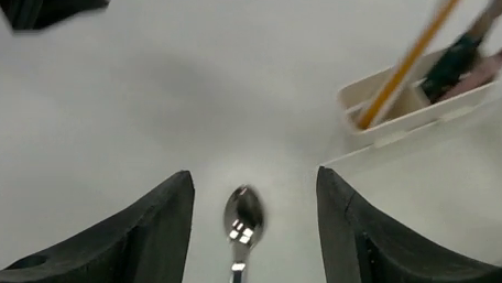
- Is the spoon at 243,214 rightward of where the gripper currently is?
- no
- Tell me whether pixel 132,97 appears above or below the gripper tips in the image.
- above
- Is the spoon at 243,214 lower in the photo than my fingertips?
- yes
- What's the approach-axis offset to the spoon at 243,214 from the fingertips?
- ~0.125 m
